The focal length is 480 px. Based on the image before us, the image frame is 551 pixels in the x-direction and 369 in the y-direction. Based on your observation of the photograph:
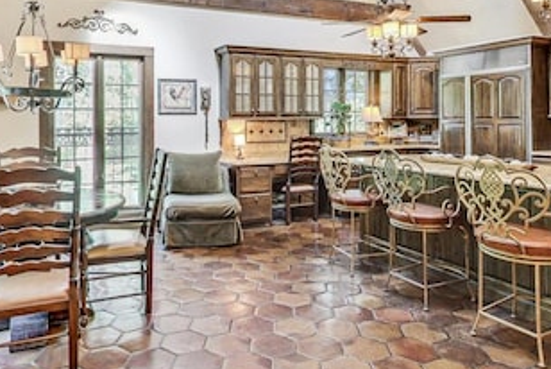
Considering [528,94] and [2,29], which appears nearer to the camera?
[2,29]

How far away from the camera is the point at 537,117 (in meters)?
6.16

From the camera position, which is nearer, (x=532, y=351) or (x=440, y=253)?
(x=532, y=351)

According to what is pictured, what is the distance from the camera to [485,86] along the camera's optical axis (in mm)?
6605

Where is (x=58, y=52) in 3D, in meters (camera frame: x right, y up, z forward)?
(-2.57, 1.55, 5.23)

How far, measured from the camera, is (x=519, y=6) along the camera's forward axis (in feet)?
20.1

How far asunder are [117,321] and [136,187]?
2.96 meters

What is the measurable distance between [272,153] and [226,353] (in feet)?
13.8

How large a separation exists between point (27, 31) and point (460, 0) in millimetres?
5674

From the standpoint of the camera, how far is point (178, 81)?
6059 mm

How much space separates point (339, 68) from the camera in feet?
23.5

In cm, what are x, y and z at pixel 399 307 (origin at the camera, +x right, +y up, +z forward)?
(86, -84, 365)

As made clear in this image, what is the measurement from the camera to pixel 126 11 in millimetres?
5574

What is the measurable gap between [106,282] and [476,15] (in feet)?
19.4

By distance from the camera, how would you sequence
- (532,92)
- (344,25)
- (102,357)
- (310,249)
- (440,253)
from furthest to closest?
(344,25) → (532,92) → (310,249) → (440,253) → (102,357)

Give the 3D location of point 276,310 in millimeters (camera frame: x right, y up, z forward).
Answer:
(-14, -862, 3546)

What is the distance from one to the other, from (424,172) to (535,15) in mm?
3698

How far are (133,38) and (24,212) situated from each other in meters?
3.90

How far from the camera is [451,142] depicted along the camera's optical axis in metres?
7.17

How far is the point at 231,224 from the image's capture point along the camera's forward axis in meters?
5.19

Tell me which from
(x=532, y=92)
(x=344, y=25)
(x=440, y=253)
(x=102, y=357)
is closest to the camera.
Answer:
(x=102, y=357)

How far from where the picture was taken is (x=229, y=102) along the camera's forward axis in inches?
243
